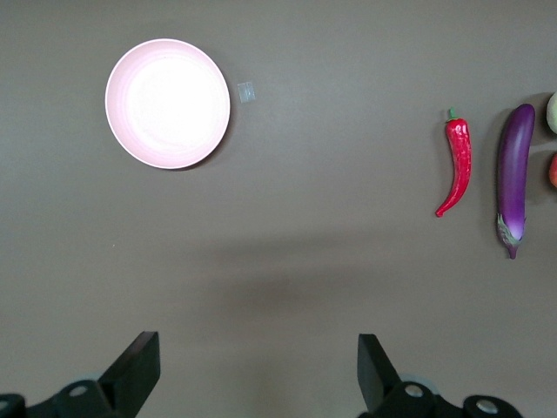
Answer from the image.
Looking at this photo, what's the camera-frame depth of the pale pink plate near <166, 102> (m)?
0.541

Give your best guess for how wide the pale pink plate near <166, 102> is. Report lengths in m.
0.199

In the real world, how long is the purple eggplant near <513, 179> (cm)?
22.6

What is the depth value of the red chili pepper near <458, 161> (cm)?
54.1

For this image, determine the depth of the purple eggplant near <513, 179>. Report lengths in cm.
52.9

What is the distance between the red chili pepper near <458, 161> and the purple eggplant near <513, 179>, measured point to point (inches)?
3.5

